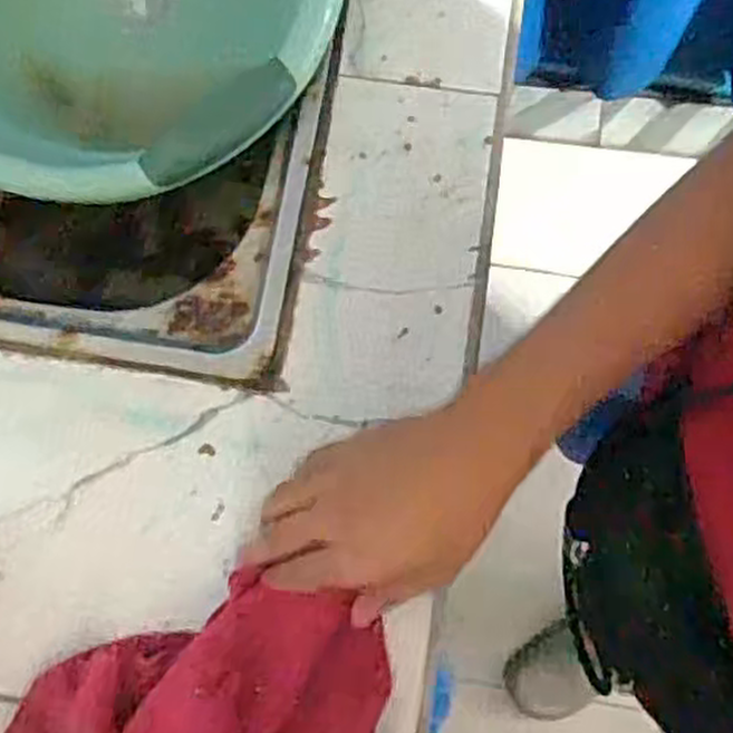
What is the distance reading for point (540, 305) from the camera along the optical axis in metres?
1.33

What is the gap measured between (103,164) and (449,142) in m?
0.23

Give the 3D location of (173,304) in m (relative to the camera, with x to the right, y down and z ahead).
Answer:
(-0.123, -0.044, 0.574)

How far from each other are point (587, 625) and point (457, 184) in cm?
26.5

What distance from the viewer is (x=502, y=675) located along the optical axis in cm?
130.1

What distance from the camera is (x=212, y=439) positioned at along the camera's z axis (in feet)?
1.81

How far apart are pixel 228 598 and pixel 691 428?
273mm

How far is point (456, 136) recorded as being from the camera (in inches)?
22.02

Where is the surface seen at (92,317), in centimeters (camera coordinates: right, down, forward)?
(-17.4, -3.6, 57.2)

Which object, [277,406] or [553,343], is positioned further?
[277,406]

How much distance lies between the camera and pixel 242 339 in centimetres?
56.4

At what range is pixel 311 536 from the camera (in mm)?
477

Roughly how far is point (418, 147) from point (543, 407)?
211 mm

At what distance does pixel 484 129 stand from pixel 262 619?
1.054 feet

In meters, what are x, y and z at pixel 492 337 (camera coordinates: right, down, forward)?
(0.191, -0.051, 1.322)

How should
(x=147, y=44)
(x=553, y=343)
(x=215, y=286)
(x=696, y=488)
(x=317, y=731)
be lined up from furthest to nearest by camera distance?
(x=147, y=44) > (x=215, y=286) > (x=317, y=731) > (x=553, y=343) > (x=696, y=488)

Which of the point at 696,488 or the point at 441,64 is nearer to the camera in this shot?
the point at 696,488

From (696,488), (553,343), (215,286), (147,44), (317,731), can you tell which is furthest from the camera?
(147,44)

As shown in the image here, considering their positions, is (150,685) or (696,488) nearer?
(696,488)

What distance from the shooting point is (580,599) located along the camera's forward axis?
1.543 ft

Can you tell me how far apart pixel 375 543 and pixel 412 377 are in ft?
0.41

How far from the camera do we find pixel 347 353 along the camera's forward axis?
1.798ft

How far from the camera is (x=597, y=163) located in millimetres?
1368
